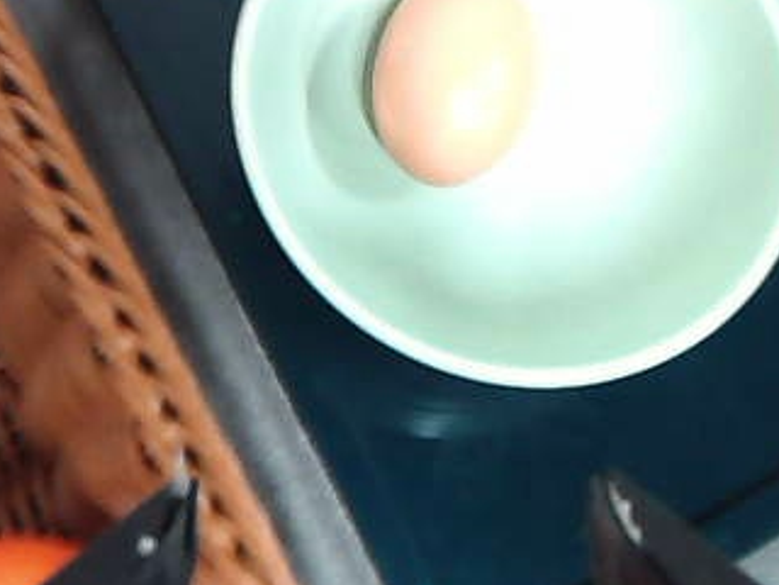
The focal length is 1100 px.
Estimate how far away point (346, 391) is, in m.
0.295
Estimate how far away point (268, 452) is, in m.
0.291
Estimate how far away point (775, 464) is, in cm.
30.8
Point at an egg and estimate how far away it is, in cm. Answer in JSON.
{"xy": [454, 81], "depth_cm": 29.2}
